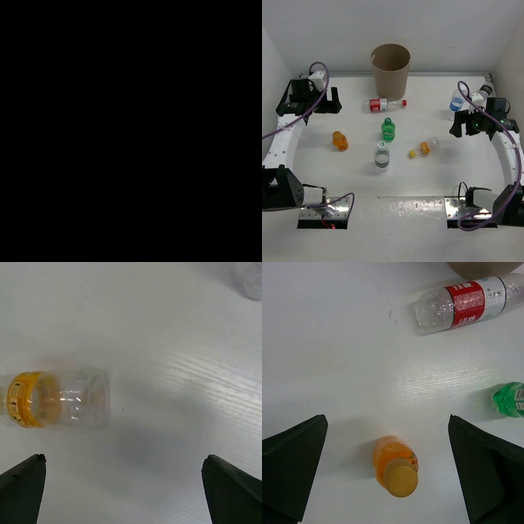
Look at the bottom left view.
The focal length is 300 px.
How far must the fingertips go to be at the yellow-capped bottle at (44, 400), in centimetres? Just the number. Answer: 16.9
